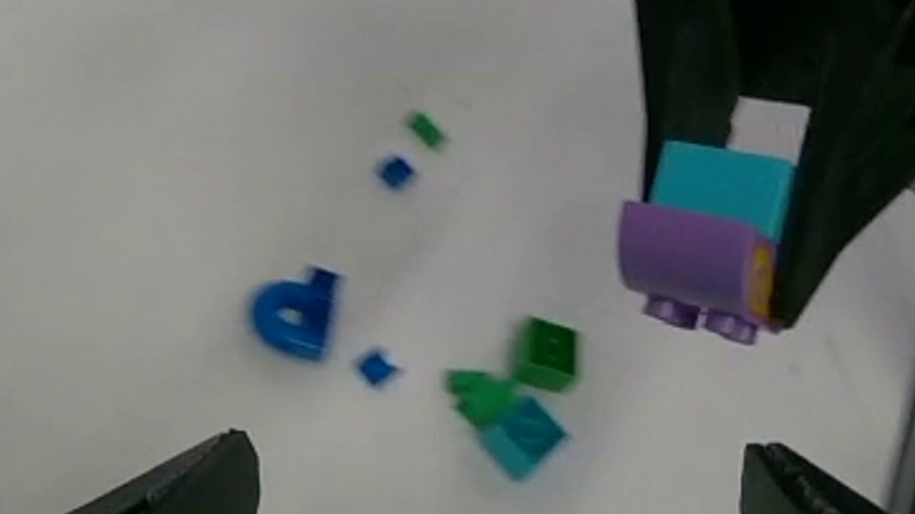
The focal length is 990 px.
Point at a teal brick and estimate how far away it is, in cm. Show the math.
Position in the image: (742, 185)
Edge pixels: (658, 165), (786, 202)
Size in the image = √((786 - 658)² + (202 - 165)²) = 133 px
Physical size ≈ 3.3 cm
Depth = focal length × physical size / size in the image = 990 × 3.3 / 133 = 24.6 cm
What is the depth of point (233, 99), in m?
0.55
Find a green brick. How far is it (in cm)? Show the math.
Position in the image: (545, 346)
Edge pixels: (545, 321), (545, 389)
Size in the image = 389 - 321 = 68 px
Physical size ≈ 3.8 cm
Depth = focal length × physical size / size in the image = 990 × 3.8 / 68 = 55.3 cm
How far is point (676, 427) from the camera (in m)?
0.58
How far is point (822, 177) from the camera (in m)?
0.23
